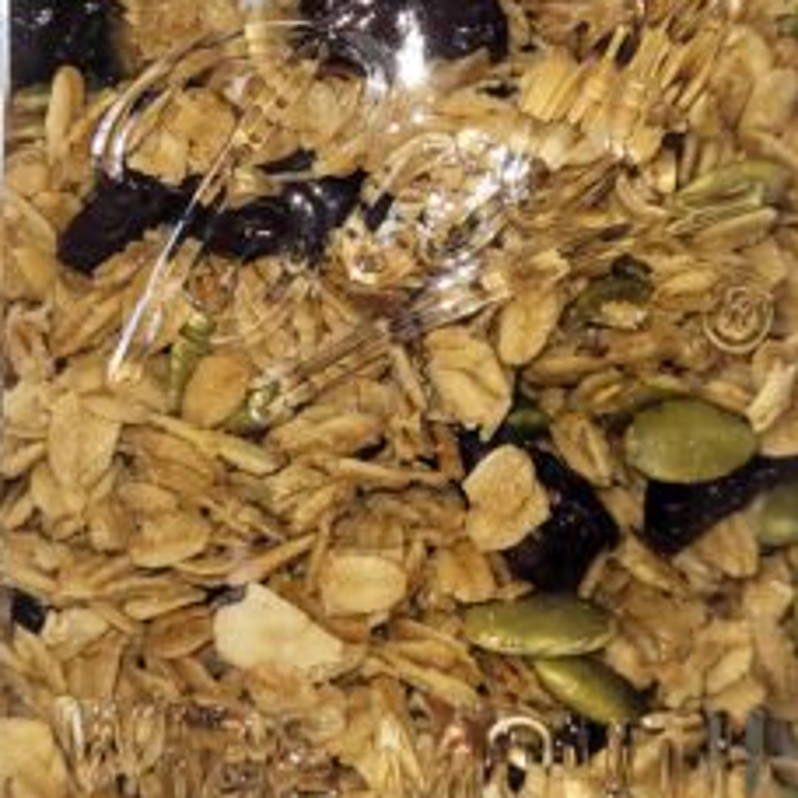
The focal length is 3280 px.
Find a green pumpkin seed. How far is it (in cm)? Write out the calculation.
Pixel: (540, 628)
Edge pixels: (463, 624), (614, 628)
Size in the image = sqrt((614 - 463)**2 + (628 - 624)**2) = 151 px
Physical size ~ 1.5 cm
Distance = focal length * physical size / size in the image = 3280 * 1.5 / 151 = 32.6 cm
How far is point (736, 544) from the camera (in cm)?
33.2
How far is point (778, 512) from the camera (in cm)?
33.7
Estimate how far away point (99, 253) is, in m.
0.33
